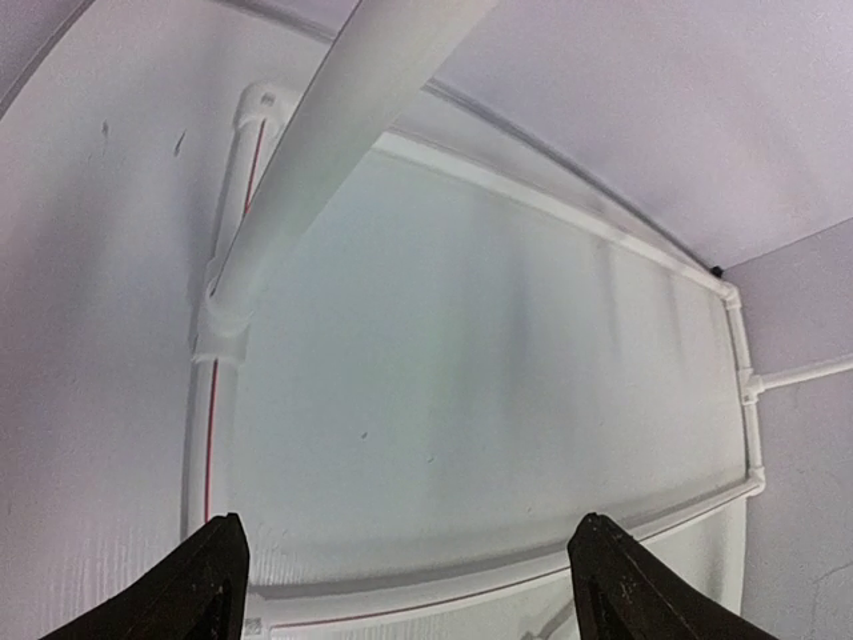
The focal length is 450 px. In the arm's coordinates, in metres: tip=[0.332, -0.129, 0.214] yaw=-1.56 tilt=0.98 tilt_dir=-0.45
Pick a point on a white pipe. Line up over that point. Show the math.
White pipe: pixel (392, 43)
Going straight down, the gripper lands at: (234, 499)
Error right in the image ≈ -0.030 m (measured in the arm's xy plane; from this camera angle, the point appears right of the landing spot)
Error up in the image ≈ 0.101 m
Image right, in the arm's axes = (cos(yaw), sin(yaw)) = (cos(-1.56), sin(-1.56)) = (0.011, -1.000)
Image up, in the arm's axes = (-sin(yaw), cos(yaw)) = (1.000, 0.011)
Move = error right × image right + error up × image up = -0.030 × (0.011, -1.000) + 0.101 × (1.000, 0.011) = (0.101, 0.031) m
New position = tip + move = (0.332, -0.129) + (0.101, 0.031) = (0.433, -0.098) m
Distance to move = √(0.101² + 0.031²) = 0.106 m
Already lined up (within 0.02 m)? 0.106 ≥ 0.02, so no
